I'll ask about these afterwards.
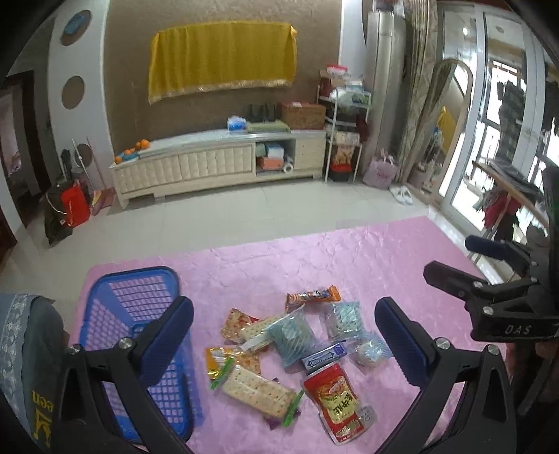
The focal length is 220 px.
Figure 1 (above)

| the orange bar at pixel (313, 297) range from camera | 377 millimetres |
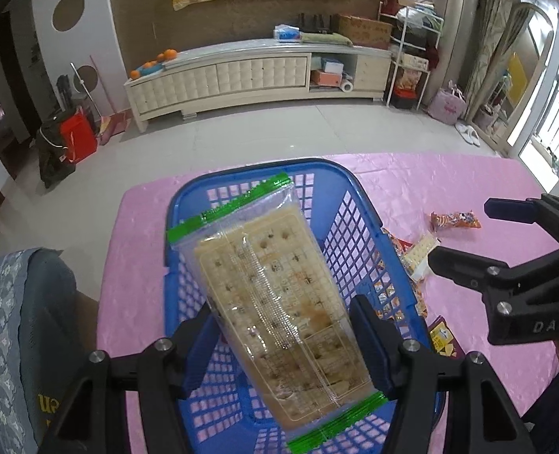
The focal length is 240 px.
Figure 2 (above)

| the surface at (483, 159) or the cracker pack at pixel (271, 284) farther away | The surface at (483, 159) |
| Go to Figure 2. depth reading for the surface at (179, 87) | 1139 millimetres |
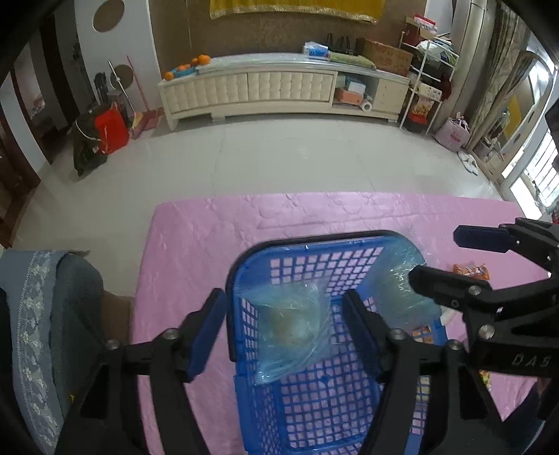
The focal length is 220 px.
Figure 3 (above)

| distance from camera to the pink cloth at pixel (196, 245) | 296 millimetres |
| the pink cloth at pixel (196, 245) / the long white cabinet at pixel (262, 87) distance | 1186 millimetres |
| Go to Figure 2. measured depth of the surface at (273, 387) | 96 millimetres |
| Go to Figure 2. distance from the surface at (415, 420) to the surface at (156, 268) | 334 millimetres |
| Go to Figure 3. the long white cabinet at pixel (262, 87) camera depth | 1069 millimetres |
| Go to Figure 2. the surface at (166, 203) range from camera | 370 millimetres |
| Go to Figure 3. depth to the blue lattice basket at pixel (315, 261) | 191 millimetres |
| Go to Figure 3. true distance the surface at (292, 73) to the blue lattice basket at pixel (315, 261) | 1266 millimetres |
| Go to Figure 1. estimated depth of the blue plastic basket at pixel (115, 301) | 276 millimetres |
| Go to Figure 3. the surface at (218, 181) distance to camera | 958 millimetres |
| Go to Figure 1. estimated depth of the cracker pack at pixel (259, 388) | 251 millimetres |
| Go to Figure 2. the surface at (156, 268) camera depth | 302 millimetres |
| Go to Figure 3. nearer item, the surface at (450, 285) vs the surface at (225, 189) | The surface at (450, 285) |
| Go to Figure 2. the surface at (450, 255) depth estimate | 110 millimetres |
